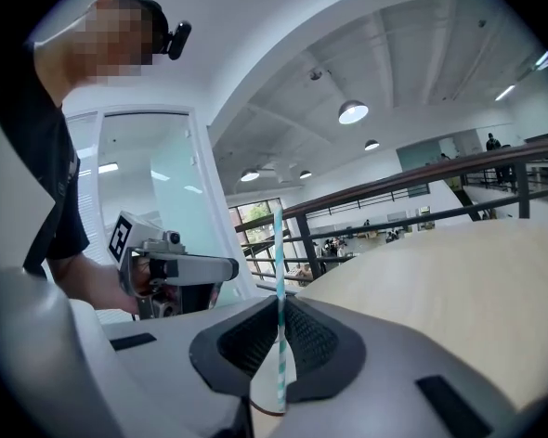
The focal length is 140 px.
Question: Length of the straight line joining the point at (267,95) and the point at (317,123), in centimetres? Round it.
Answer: 214

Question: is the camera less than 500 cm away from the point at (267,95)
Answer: yes

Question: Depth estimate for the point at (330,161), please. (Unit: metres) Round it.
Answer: 5.81

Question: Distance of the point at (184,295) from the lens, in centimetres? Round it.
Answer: 16

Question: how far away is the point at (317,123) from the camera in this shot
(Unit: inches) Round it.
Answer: 159

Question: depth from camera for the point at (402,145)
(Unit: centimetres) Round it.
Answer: 404

